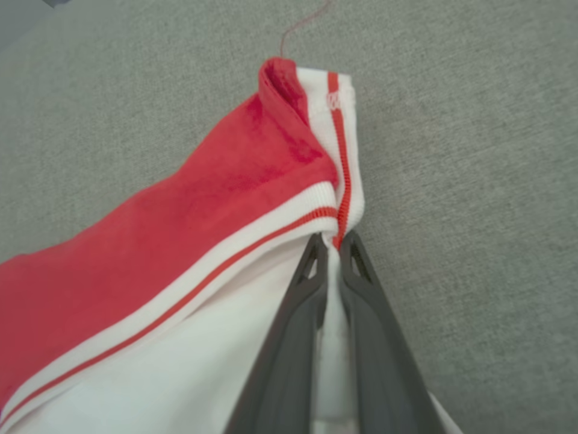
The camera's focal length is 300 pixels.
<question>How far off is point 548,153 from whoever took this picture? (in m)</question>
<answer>It's roughly 0.095 m from the lens.</answer>
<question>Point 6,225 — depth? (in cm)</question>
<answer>I'd estimate 17.9 cm.</answer>
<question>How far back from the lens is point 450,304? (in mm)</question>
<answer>That's 97 mm.</answer>
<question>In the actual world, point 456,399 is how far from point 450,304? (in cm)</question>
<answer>I get 3.1 cm.</answer>
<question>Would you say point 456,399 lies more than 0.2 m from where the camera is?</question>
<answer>no</answer>
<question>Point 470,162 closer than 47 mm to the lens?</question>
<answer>no</answer>
